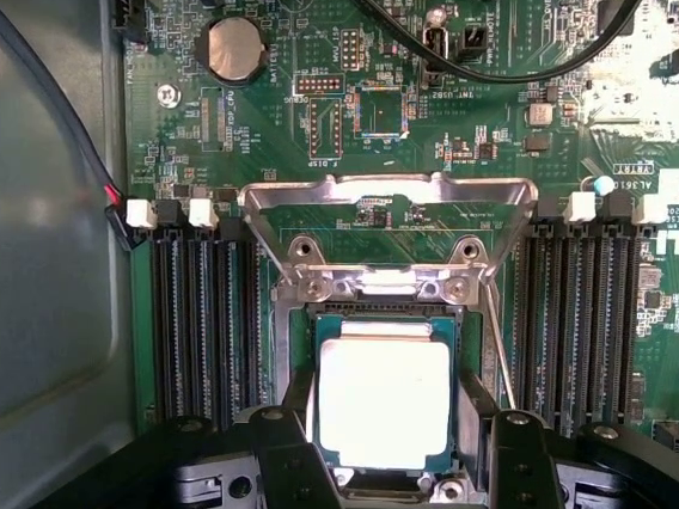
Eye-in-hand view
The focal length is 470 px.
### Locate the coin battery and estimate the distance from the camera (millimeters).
column 234, row 49, 156 mm

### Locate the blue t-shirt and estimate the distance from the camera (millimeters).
I don't see the blue t-shirt anywhere in the frame.

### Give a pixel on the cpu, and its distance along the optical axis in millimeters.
column 384, row 402, 151 mm

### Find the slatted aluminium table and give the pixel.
I don't see the slatted aluminium table anywhere in the frame.

